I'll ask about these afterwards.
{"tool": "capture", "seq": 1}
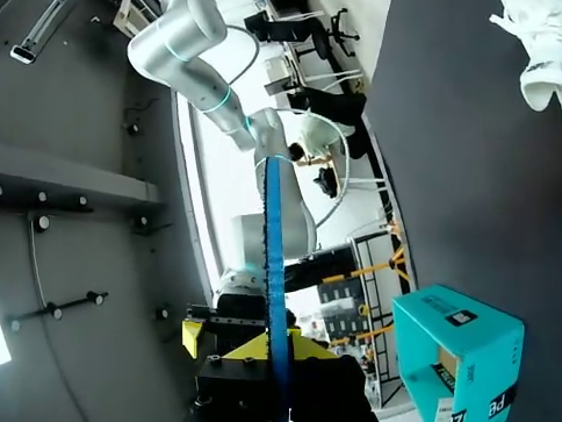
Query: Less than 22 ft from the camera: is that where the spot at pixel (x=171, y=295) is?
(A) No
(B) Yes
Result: (B) Yes
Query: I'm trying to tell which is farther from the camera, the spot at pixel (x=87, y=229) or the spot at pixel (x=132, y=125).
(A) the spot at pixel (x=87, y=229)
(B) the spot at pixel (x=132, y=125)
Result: (B) the spot at pixel (x=132, y=125)
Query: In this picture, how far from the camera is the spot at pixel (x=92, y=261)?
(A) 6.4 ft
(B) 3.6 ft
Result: (A) 6.4 ft
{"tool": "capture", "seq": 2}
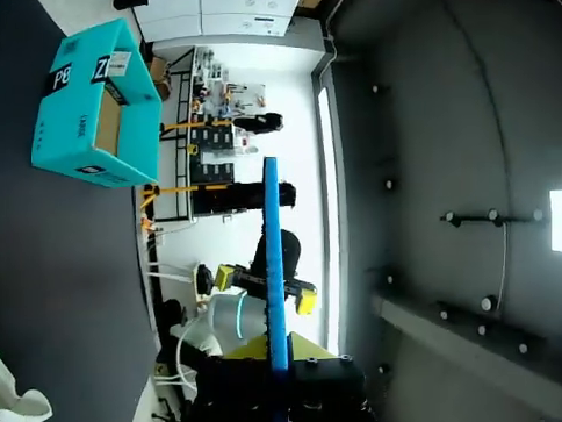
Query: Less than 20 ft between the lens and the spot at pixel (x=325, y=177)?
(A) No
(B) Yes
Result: (B) Yes
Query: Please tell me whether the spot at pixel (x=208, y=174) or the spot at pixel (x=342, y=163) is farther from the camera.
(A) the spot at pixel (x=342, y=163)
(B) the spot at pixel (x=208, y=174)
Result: (A) the spot at pixel (x=342, y=163)
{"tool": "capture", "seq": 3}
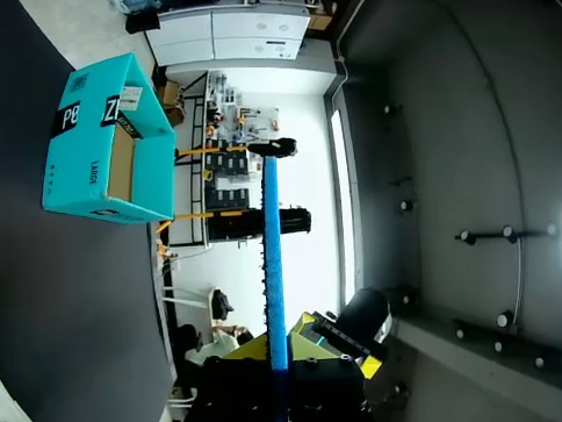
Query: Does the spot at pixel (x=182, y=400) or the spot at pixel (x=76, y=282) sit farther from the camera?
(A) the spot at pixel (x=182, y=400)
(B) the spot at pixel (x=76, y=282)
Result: (A) the spot at pixel (x=182, y=400)
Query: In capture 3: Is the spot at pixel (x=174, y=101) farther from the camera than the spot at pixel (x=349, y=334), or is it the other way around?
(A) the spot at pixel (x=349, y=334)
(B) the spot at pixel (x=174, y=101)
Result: (B) the spot at pixel (x=174, y=101)
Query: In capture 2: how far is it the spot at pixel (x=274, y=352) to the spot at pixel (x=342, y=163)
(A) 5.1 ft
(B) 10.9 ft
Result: (B) 10.9 ft
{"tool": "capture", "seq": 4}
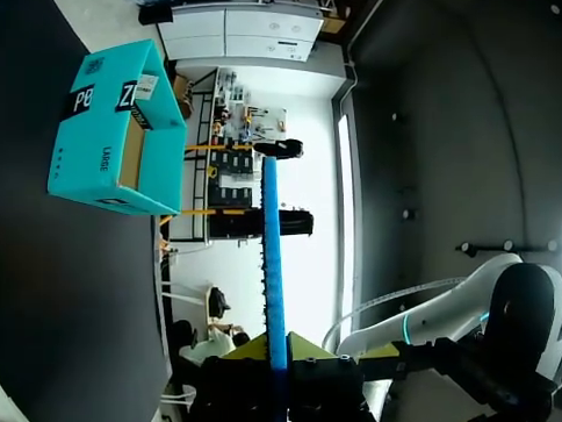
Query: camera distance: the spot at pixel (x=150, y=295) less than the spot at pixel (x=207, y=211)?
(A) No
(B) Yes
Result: (B) Yes
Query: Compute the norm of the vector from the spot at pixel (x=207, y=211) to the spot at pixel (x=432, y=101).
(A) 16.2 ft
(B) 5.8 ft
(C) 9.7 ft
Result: (C) 9.7 ft
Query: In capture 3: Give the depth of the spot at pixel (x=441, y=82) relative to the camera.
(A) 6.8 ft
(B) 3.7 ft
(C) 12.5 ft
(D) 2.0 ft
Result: (A) 6.8 ft
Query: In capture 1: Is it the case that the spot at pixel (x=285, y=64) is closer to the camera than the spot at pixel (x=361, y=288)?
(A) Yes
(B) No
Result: (B) No
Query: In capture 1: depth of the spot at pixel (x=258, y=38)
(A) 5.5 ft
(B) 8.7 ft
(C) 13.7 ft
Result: (B) 8.7 ft
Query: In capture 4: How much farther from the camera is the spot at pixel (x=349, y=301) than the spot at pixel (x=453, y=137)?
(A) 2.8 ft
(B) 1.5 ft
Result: (A) 2.8 ft
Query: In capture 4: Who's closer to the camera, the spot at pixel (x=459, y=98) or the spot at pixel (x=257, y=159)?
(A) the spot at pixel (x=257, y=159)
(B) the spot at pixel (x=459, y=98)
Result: (B) the spot at pixel (x=459, y=98)
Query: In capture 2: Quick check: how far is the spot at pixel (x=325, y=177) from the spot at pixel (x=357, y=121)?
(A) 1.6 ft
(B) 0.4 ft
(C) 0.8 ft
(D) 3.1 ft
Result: (D) 3.1 ft
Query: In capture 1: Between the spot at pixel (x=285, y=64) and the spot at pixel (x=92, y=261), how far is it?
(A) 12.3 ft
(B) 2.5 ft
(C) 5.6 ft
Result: (A) 12.3 ft
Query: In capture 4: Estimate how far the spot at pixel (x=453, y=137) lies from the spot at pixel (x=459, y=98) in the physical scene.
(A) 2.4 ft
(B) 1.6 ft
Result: (B) 1.6 ft
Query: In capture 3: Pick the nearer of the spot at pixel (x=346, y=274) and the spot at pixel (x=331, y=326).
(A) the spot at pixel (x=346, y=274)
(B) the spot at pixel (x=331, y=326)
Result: (B) the spot at pixel (x=331, y=326)
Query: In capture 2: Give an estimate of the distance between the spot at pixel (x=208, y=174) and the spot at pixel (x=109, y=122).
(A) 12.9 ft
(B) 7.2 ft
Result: (B) 7.2 ft
